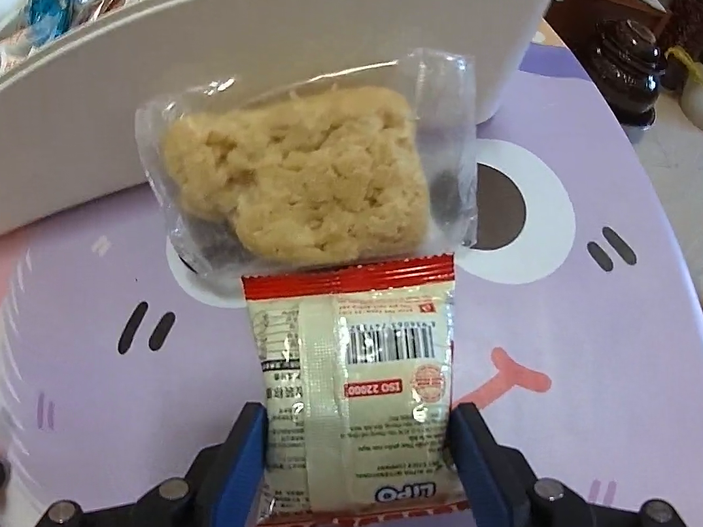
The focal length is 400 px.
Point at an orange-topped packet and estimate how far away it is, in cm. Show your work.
Position in the image: (354, 345)
Endpoints: (265, 397), (451, 390)
Apparent span = sqrt((451 - 265)^2 + (397 - 390)^2) = 186 px
Actual span: about 5.3 cm
Distance from the camera = focal length * actual span / apparent span = 400 * 5.3 / 186 = 11.4 cm
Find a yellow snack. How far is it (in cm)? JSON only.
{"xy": [314, 180], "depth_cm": 10.9}
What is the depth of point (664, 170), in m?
0.92
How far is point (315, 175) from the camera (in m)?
0.11
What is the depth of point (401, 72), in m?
0.11
